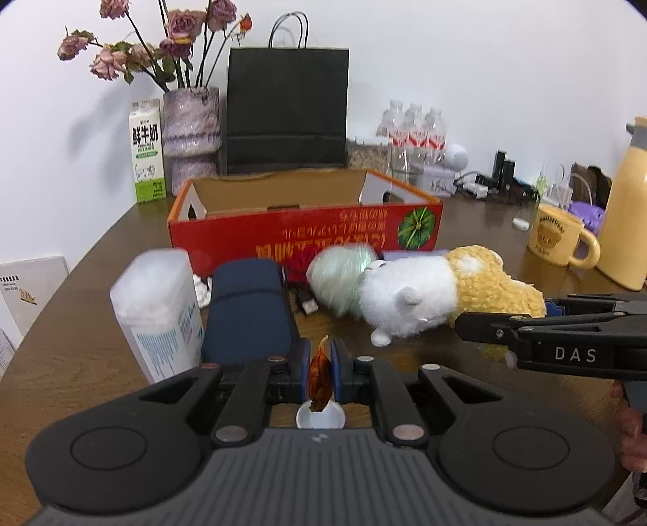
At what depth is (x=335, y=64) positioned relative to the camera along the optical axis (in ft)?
1.719

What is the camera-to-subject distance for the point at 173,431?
54 mm

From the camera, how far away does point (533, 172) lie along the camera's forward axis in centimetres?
88.4

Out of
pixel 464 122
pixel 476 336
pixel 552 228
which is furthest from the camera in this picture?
pixel 464 122

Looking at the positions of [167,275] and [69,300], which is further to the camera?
[69,300]

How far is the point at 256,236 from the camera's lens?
0.305 m

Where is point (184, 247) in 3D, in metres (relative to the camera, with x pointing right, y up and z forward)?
(-0.140, 0.024, 0.287)

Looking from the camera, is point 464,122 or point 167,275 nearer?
point 167,275

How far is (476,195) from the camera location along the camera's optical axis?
71.5cm

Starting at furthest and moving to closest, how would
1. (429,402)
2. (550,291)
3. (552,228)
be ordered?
1. (552,228)
2. (550,291)
3. (429,402)

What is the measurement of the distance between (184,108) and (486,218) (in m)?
0.667

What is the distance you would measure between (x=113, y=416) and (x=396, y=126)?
78.7cm

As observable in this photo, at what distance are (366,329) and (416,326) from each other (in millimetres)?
72

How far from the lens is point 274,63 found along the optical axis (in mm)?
513

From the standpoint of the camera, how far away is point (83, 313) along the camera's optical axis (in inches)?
9.87

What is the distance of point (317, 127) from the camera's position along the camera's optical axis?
0.591 meters

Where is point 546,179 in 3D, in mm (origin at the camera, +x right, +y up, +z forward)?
(789, 322, 806)

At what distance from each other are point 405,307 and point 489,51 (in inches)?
37.47

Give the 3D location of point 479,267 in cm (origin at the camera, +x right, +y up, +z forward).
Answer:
(11.1, 0.3, 19.3)

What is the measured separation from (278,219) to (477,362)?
0.767 feet

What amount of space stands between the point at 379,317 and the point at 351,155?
532 mm

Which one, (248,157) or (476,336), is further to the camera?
(248,157)

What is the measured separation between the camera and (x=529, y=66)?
668 mm
